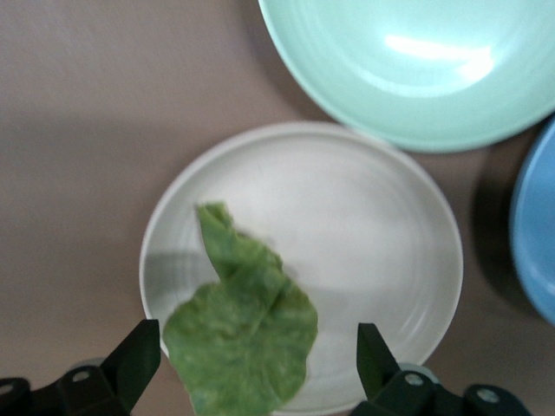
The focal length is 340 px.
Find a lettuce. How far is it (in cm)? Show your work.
Pixel: (244, 333)
Endpoints: (184, 302), (314, 338)
Apparent size = sqrt((314 - 184)^2 + (338 - 302)^2) = 135 px
Actual size ≈ 9.0 cm
Depth = focal length * actual size / apparent size = 340 * 9.0 / 135 = 22.7 cm
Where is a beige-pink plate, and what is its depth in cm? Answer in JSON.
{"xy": [381, 261], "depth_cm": 21.9}
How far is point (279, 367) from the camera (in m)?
0.226
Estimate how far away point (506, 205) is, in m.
0.218
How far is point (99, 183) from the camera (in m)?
0.208
